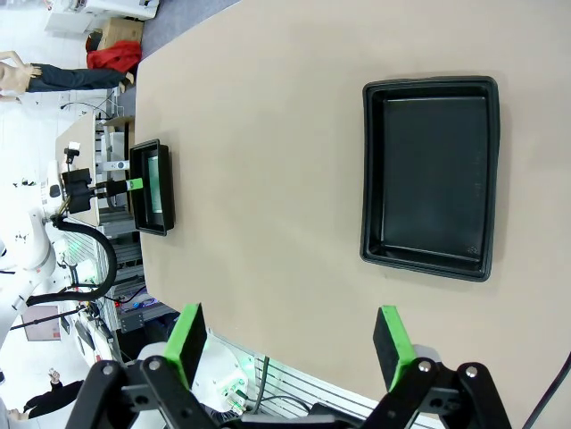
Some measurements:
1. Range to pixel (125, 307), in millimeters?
I'd estimate 1828 mm.
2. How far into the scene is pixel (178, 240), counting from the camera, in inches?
The depth is 24.7 in.
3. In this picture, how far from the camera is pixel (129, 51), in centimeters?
Approximately 224.6 cm.
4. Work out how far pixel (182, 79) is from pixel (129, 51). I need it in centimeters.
237.0 cm
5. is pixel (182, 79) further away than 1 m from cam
no
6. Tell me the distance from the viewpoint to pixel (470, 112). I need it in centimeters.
About 26.8 cm.
